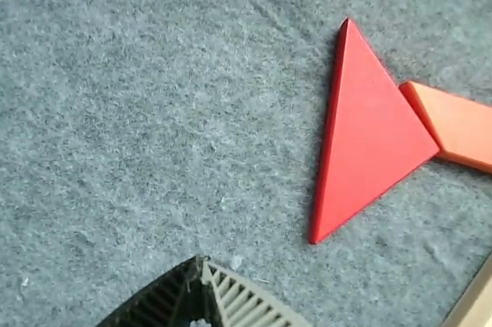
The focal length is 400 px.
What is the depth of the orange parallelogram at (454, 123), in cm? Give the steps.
Actual span ≈ 2.7 cm
Opposite edges: (444, 158), (463, 98)
Span in pixels = √((463 − 444)² + (158 − 98)²) = 63 px
Distance = focal length × actual span ÷ span in pixels = 400 × 2.7 ÷ 63 = 17.1 cm
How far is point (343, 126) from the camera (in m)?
0.162
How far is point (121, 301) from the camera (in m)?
0.159
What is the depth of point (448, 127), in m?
0.167
